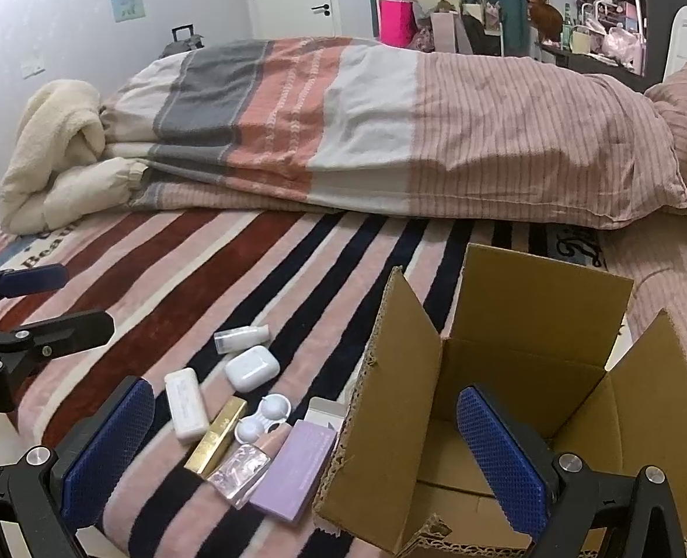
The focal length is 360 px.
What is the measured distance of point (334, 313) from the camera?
1.414 ft

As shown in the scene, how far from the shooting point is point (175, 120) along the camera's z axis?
2.033 feet

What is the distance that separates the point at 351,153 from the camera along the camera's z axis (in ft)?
1.776

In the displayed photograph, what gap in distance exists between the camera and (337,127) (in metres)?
0.561

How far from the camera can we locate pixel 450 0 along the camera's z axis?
201.5 centimetres

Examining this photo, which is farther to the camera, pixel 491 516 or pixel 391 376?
pixel 491 516

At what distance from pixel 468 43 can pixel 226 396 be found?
1.981 metres

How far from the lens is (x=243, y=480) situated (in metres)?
0.248

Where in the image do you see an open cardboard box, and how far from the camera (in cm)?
(526, 406), 26.3 cm

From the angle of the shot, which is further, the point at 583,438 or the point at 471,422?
the point at 583,438

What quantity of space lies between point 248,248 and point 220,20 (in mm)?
3112

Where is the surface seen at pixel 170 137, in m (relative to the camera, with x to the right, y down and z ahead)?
(-0.343, -0.289, 0.624)

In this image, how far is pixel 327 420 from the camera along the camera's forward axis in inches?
12.38

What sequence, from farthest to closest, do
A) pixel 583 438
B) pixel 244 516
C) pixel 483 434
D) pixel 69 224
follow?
1. pixel 69 224
2. pixel 244 516
3. pixel 583 438
4. pixel 483 434

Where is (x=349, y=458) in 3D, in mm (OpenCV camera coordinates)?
(4, 73, 134)

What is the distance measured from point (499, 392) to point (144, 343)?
393 mm

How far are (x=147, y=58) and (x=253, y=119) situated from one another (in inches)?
91.51

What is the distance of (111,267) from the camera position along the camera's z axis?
20.08 inches
